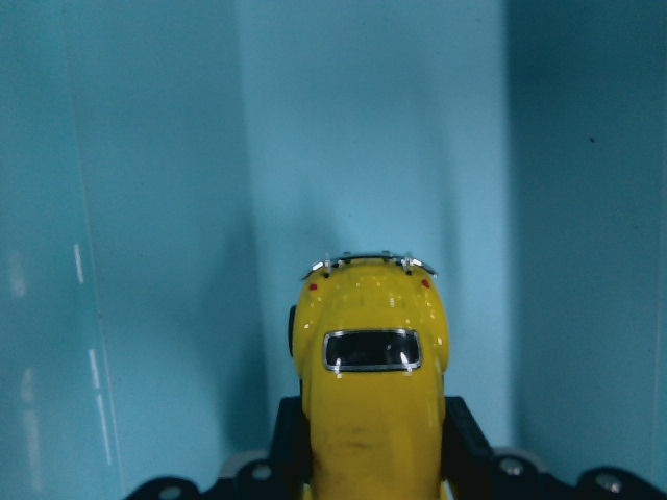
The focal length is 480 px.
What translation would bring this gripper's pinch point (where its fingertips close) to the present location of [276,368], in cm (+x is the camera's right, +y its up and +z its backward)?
(-3.6, 1.2, -3.0)

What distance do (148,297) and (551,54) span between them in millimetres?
176

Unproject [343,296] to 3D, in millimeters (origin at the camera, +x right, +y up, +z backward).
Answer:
(1, -14, -138)

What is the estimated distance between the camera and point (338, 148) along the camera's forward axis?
0.587 feet

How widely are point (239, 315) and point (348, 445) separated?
0.259ft

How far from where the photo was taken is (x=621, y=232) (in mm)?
183

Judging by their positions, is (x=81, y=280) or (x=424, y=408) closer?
(x=424, y=408)

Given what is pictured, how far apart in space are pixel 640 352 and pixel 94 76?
0.233 m

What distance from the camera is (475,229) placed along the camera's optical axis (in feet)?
0.601

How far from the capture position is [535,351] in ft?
0.622

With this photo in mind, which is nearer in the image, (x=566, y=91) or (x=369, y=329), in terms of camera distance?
(x=369, y=329)

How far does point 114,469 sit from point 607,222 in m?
0.217

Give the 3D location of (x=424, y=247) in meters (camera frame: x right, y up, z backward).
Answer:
(0.032, 0.000, -0.184)

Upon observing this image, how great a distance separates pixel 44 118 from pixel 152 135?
0.119 ft

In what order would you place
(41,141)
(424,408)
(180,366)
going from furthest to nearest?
1. (180,366)
2. (41,141)
3. (424,408)

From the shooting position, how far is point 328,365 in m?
0.130

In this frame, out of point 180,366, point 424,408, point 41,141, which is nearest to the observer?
point 424,408

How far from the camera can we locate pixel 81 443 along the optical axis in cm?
17.9

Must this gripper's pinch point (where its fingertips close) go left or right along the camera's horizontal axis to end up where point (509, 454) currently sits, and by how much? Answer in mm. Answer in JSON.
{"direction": "right", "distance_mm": 30}

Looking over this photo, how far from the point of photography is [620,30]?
0.174m

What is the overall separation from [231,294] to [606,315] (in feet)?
0.479

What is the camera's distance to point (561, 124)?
0.178m

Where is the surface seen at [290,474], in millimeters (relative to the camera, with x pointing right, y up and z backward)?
(-12, -54, -113)

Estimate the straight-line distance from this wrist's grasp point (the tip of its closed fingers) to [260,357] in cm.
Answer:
5.4

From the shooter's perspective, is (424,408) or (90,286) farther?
(90,286)

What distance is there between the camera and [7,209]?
0.157 meters

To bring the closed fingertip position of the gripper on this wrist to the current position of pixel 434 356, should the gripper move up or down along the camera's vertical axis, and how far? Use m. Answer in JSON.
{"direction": "up", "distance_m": 0.030}
